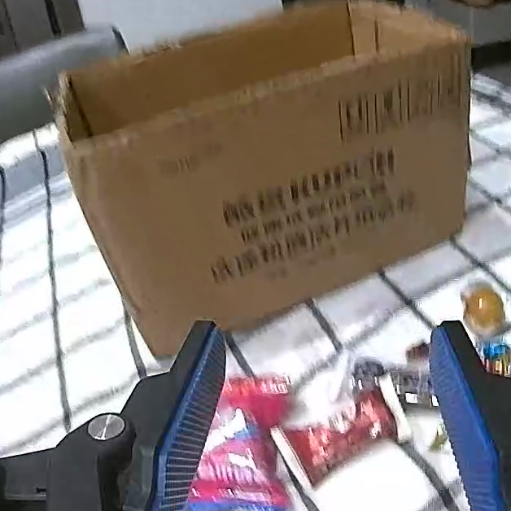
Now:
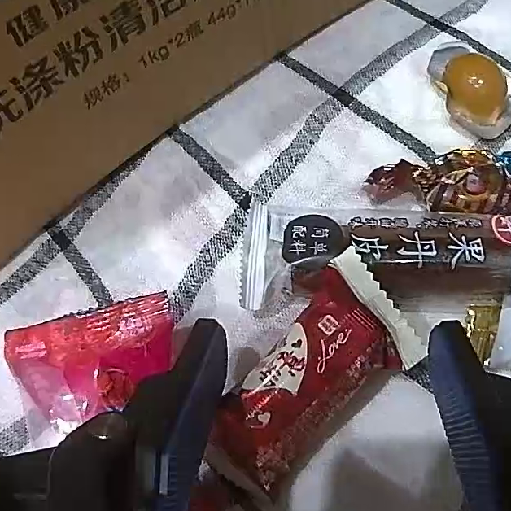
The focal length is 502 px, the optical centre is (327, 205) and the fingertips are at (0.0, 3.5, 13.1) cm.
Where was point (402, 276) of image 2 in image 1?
[412, 405]
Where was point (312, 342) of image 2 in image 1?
[357, 412]
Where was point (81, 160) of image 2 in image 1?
[256, 306]
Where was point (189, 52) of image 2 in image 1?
[326, 263]
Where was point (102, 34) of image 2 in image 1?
[284, 246]
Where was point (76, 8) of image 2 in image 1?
[274, 231]
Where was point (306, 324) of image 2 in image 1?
[355, 405]
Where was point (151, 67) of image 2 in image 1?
[305, 267]
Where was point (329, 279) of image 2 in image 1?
[373, 389]
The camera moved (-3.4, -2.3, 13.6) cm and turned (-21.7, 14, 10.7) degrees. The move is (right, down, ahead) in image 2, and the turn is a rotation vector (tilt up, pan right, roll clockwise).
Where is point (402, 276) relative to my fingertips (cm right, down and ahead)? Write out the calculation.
Match in image 1: (412, 405)
Lens distortion: too large to triangulate
Estimated depth ≈ 13.3 cm
Right of the camera = (x − centre x) × depth / focal length = (402 − 327) × 13.3 / 502 = 2.0 cm
Down from the camera = (y − centre y) × depth / focal length = (276 − 205) × 13.3 / 502 = 1.9 cm
Offset = (right, down, depth) − fingertips = (2.0, 1.9, 13.3) − (0.0, 3.5, 13.1) = (2.0, -1.6, 0.2) cm
Between the fingers? maybe
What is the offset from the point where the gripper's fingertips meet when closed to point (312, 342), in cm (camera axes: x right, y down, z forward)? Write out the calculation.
Match in image 1: (357, 412)
Lens distortion: too large to triangulate
Estimated depth ≈ 11.9 cm
Right of the camera = (x − centre x) × depth / focal length = (312 − 327) × 11.9 / 502 = -0.4 cm
Down from the camera = (y − centre y) × depth / focal length = (342 − 205) × 11.9 / 502 = 3.2 cm
Offset = (right, down, depth) − fingertips = (-0.4, 3.2, 11.9) − (0.0, 3.5, 13.1) = (-0.4, -0.3, -1.2) cm
Between the fingers? yes
